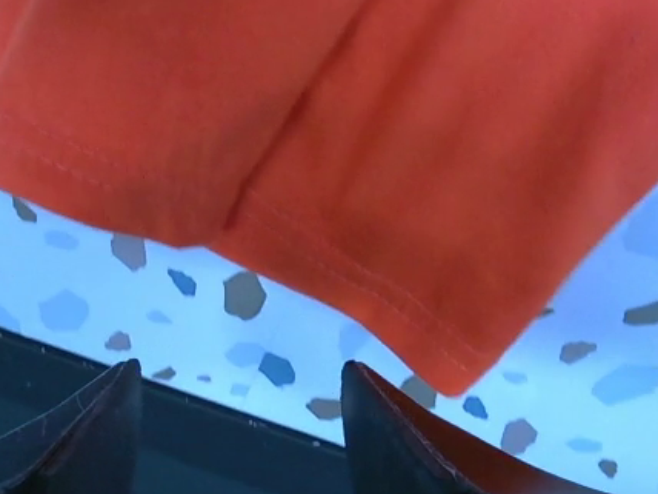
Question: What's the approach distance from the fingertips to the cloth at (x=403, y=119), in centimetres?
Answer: 5.2cm

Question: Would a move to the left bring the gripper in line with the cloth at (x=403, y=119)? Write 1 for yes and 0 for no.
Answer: 0

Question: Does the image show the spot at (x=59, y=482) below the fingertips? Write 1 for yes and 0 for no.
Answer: 1

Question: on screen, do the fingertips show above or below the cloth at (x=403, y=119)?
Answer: below

